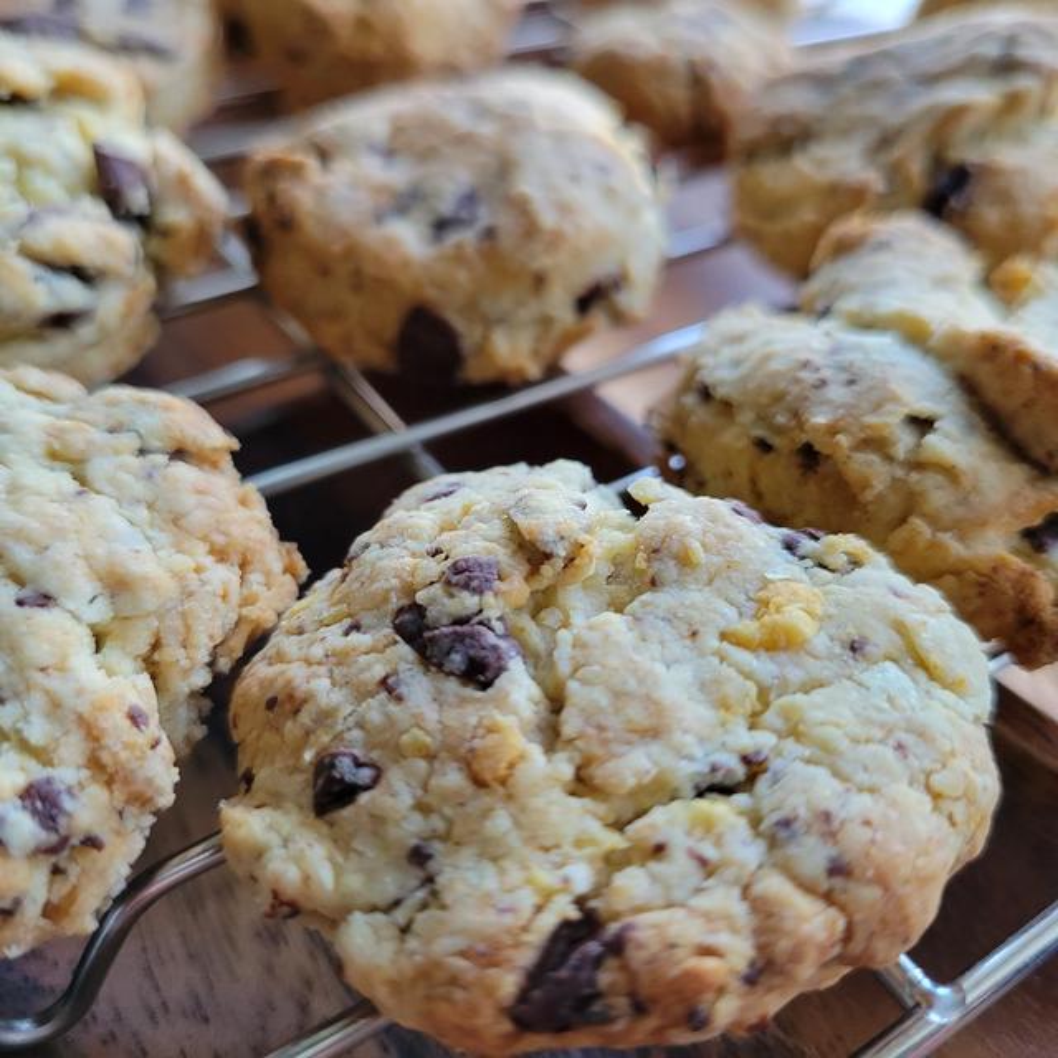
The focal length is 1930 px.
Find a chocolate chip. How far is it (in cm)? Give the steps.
Pixel: (567, 979)
Endpoints: (538, 1030), (600, 923)
Size in the image = sqrt((600 - 538)**2 + (1030 - 923)**2) = 124 px
True size ~ 1.0 cm
Distance = focal length * true size / size in the image = 1930 * 1.0 / 124 = 15.6 cm
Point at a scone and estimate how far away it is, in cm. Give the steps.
Pixel: (605, 761)
Endpoints: (242, 767), (989, 754)
Size in the image = sqrt((989 - 242)**2 + (767 - 754)**2) = 747 px
True size ~ 6.6 cm
Distance = focal length * true size / size in the image = 1930 * 6.6 / 747 = 17.1 cm
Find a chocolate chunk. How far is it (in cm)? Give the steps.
Pixel: (457, 647)
Endpoints: (394, 622), (508, 665)
Size in the image = sqrt((508 - 394)**2 + (665 - 622)**2) = 122 px
True size ~ 1.1 cm
Distance = focal length * true size / size in the image = 1930 * 1.1 / 122 = 17.4 cm
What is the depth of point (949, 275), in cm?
22.5
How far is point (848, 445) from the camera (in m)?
0.20
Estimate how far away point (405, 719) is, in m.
0.17
